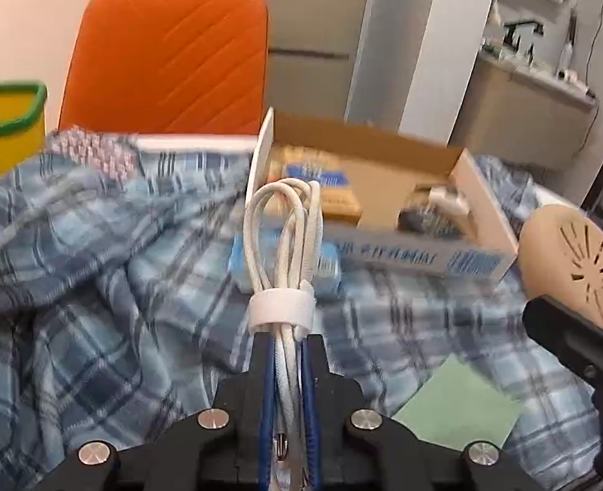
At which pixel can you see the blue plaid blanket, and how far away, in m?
(2,277), 0.155 m

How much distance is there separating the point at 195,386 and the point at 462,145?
59.67 inches

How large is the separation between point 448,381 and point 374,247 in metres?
0.118

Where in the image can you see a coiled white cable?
[281, 258]

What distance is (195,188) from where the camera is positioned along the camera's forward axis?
35.0cm

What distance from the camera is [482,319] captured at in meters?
0.274

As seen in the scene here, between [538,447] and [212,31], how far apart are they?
26.06 inches

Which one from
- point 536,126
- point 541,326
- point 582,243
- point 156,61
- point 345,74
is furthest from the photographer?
point 536,126

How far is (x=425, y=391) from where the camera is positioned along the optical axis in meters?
0.223

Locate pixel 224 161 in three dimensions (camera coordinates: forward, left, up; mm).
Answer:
(395, 81, 89)

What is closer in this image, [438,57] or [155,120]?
[155,120]

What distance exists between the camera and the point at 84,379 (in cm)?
18.6

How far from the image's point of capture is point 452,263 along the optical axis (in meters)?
0.308

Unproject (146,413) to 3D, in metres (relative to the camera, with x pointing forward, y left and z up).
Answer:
(0.180, 0.082, -0.090)

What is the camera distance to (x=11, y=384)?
152 mm

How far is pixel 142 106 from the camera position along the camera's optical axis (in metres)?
0.589

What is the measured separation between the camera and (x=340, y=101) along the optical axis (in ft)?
3.598

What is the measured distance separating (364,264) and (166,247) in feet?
0.524

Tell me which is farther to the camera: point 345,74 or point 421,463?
point 345,74
